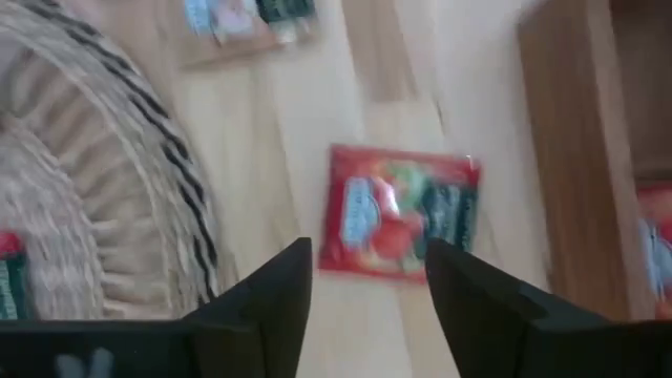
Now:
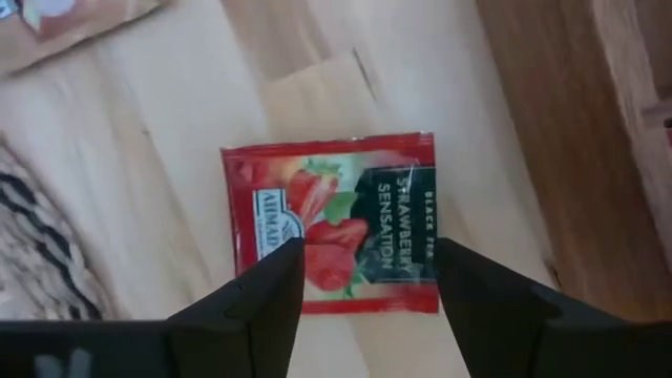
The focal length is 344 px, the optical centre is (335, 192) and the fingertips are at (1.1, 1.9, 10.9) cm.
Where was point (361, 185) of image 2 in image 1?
[425, 187]
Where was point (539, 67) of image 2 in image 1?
[560, 126]
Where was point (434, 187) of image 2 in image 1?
[477, 198]
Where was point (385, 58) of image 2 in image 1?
[455, 102]
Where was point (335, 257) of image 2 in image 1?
[397, 236]
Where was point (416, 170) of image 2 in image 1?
[466, 183]
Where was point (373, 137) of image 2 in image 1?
[440, 155]
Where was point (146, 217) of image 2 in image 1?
[263, 185]
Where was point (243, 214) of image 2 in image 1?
[337, 193]
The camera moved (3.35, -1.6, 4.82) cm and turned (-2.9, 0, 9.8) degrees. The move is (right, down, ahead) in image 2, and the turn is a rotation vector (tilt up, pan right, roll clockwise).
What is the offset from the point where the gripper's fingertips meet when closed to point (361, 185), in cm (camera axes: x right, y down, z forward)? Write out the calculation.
Match in image 1: (425, 187)
Lens distortion: small
Corrected for the turn = (425, 187) rotated by (2.9, 0, -9.8) degrees = (422, 154)
Shift in x = 422 - 361 = 61 px
Pixels from centre = 422 - 335 = 87 px
Depth = (focal length · move right - pixels from centre · move ahead) / shift = (344 · 3.35 - 87 · 4.82) / 61 = (1152.4 - 419.34) / 61 = 733.06 / 61 = 12.0 cm
Right of the camera = (x - centre x) · depth / focal length = (361 - 335) · 12.0 / 344 = 0.9 cm
Down from the camera = (y - centre y) · depth / focal length = (185 - 192) · 12.0 / 344 = -0.2 cm
Offset = (right, down, depth) - fingertips = (0.9, -0.2, 12.0) - (1.1, 1.9, 10.9) = (-0.2, -2.1, 1.1) cm
Between the fingers? no
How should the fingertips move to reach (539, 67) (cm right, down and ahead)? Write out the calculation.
Match in image 1: (560, 126)
Lens distortion: small, but the shift is too small to rely on once the turn is undone
Depth by eye ≈ 10.0 cm
Right of the camera = (x - centre x) · depth / focal length = (539 - 335) · 10.0 / 344 = 5.9 cm
Down from the camera = (y - centre y) · depth / focal length = (67 - 192) · 10.0 / 344 = -3.6 cm
Offset = (right, down, depth) - fingertips = (5.9, -3.6, 10.0) - (1.1, 1.9, 10.9) = (4.8, -5.5, -0.9) cm
Between the fingers? no
